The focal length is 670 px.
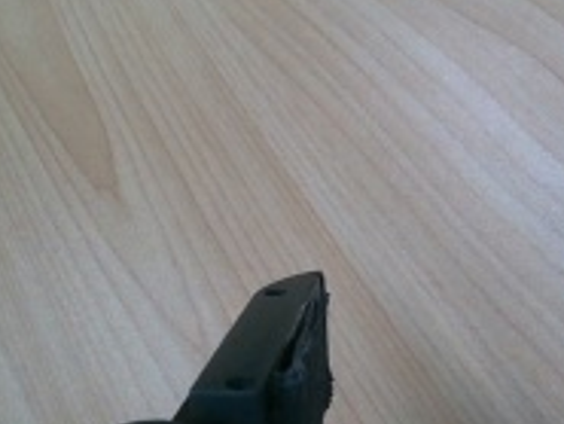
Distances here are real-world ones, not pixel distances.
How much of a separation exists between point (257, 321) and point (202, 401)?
0.018m

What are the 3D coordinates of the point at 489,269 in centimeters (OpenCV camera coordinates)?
(4.6, 1.3, 14.1)

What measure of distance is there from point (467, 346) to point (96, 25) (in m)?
0.146

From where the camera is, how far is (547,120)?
15.6cm

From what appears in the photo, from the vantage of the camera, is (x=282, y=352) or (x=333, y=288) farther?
(x=333, y=288)

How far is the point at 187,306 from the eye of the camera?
158 mm

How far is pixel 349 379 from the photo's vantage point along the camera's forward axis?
0.138m

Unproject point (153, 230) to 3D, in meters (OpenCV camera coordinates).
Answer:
(-0.030, 0.005, 0.171)

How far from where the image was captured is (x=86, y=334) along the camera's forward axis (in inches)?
6.39

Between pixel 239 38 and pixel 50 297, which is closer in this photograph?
pixel 50 297

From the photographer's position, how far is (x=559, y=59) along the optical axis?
16.4 centimetres

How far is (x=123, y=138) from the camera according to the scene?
7.44 inches

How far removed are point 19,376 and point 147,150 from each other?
63 mm

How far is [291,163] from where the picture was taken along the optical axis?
0.558ft

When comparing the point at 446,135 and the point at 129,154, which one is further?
the point at 129,154

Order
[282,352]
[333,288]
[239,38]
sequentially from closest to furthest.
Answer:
[282,352] < [333,288] < [239,38]

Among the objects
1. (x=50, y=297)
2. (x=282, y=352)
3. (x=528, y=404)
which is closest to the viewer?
(x=282, y=352)

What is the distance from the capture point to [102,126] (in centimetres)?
19.3

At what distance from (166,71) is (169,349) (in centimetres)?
8.1

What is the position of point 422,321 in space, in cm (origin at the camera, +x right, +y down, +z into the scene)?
(3.0, 2.4, 14.0)

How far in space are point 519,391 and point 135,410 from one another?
82mm

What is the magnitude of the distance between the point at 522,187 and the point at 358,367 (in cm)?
5.7

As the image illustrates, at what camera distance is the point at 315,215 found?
0.161 meters
